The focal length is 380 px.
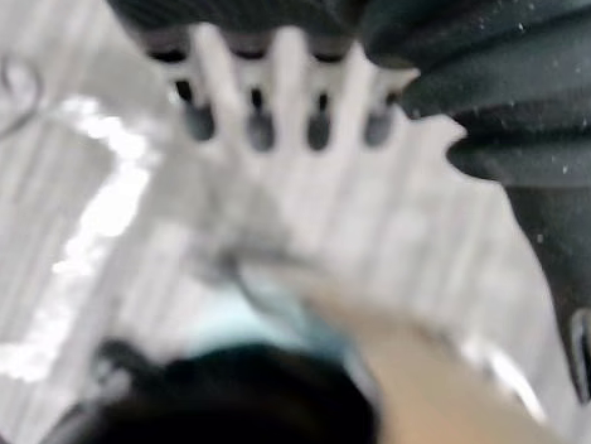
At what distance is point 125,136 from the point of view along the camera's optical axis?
53.9 centimetres

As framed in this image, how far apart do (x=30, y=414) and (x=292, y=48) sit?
65.0cm

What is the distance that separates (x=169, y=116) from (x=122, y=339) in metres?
0.332

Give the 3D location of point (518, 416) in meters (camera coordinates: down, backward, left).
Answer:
(0.067, -0.136, -0.076)

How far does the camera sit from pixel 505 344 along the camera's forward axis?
2.100ft

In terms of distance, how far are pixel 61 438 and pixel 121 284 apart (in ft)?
1.343

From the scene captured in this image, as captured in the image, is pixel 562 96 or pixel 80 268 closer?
pixel 562 96

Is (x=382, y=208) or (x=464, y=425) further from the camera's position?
(x=382, y=208)

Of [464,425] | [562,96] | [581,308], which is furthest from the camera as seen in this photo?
[464,425]

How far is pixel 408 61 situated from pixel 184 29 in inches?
2.24

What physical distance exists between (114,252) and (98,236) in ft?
0.104

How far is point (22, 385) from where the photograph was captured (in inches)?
20.27

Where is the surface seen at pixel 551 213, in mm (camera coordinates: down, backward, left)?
(-1, -75, -47)

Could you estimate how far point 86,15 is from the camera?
53.1 centimetres

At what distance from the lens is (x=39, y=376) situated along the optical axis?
0.518m

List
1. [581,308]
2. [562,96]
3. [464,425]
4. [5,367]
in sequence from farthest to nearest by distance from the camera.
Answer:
[5,367] > [464,425] > [581,308] > [562,96]

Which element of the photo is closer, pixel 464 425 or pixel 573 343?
pixel 573 343

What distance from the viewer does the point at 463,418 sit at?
123 millimetres

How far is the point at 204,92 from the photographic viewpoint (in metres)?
0.131

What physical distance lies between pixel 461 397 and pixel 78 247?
1.775ft

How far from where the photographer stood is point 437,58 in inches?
2.56

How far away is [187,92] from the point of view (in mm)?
124

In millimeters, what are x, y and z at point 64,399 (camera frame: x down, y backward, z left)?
(254, -526, 330)
